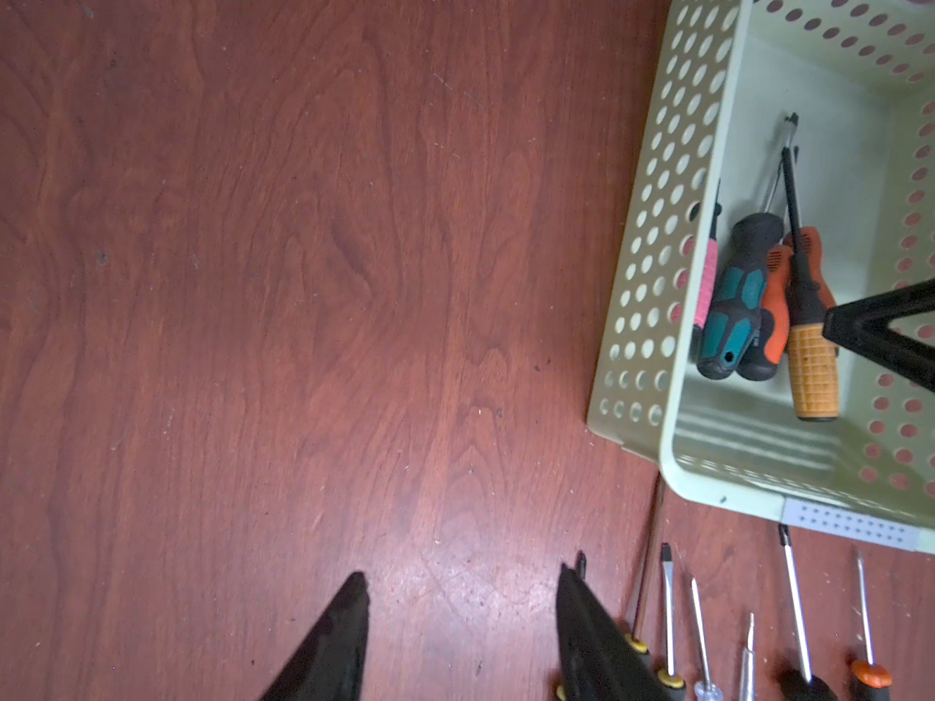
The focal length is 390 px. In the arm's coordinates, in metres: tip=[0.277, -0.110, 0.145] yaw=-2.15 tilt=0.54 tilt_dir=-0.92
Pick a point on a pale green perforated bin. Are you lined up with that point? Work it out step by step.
Pale green perforated bin: pixel (904, 81)
Where the gripper would land: (421, 459)
Gap right in the image ~ 0.329 m
Gap up in the image ~ 0.234 m
Image right, in the arm's axes = (cos(yaw), sin(yaw)) = (cos(-2.15), sin(-2.15)) = (-0.547, -0.837)
Image up, in the arm's axes = (-sin(yaw), cos(yaw)) = (0.837, -0.547)
Move = gap right * image right + gap up * image up = 0.329 * (-0.547, -0.837) + 0.234 * (0.837, -0.547) = (0.016, -0.403) m
New position = tip + move = (0.277, -0.110) + (0.016, -0.403) = (0.293, -0.513) m
Distance to move = sqrt(0.016**2 + (-0.403)**2) = 0.403 m
Lined up (within 0.02 m)? 0.403 >= 0.02, so no
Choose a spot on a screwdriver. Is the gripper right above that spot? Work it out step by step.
Screwdriver: pixel (873, 677)
Where the gripper would land: (421, 459)
Gap right in the image ~ 0.303 m
Gap up in the image ~ -0.146 m
Image right, in the arm's axes = (cos(yaw), sin(yaw)) = (cos(-2.15), sin(-2.15)) = (-0.547, -0.837)
Image up, in the arm's axes = (-sin(yaw), cos(yaw)) = (0.837, -0.547)
Move = gap right * image right + gap up * image up = 0.303 * (-0.547, -0.837) + (-0.146) * (0.837, -0.547) = (-0.288, -0.174) m
New position = tip + move = (0.277, -0.110) + (-0.288, -0.174) = (-0.011, -0.284) m
Distance to move = sqrt((-0.288)**2 + (-0.174)**2) = 0.336 m
Lined up (within 0.02 m)? 0.336 >= 0.02, so no
